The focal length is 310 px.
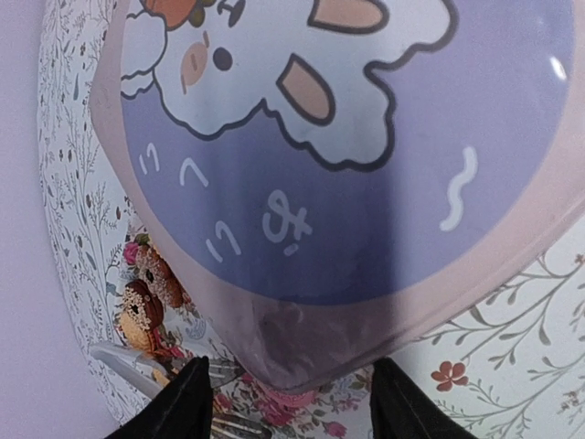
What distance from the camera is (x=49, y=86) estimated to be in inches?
13.17

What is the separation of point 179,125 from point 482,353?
15.8cm

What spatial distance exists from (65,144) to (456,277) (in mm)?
417

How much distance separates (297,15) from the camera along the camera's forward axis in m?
0.069

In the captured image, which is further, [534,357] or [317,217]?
[534,357]

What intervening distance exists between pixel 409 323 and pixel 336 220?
0.030 meters

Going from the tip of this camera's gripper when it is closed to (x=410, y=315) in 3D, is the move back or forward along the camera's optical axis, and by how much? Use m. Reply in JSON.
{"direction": "back", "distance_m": 0.027}

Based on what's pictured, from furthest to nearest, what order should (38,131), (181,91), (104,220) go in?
(38,131) > (104,220) > (181,91)

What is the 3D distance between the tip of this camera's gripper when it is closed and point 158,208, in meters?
0.080

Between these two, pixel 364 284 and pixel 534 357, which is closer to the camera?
pixel 364 284

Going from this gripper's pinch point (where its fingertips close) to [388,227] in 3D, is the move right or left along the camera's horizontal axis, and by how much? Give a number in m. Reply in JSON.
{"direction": "right", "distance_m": 0.022}

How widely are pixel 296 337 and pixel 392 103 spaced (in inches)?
2.73

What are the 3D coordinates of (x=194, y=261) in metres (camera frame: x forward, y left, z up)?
(0.111, 0.036, -0.017)

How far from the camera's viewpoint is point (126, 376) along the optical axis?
0.795 feet

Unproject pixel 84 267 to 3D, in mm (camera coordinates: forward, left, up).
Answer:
(336, 263, -66)

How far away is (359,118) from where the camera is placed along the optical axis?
66 millimetres

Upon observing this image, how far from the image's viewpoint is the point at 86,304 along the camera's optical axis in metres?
0.365

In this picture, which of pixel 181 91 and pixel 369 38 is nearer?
pixel 369 38

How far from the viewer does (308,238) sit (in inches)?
3.17

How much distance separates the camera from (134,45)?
110 millimetres

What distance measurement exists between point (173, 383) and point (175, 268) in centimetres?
5.3

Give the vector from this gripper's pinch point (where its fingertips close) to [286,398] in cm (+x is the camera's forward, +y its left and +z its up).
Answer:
(7.8, 0.3, -6.2)

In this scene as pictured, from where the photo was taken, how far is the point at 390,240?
0.067 meters

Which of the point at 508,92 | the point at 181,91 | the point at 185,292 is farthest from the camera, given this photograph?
the point at 185,292

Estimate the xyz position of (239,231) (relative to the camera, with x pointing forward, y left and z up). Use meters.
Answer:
(0.095, 0.016, -0.005)

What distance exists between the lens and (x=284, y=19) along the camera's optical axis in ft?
0.233

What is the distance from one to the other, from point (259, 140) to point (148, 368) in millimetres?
232
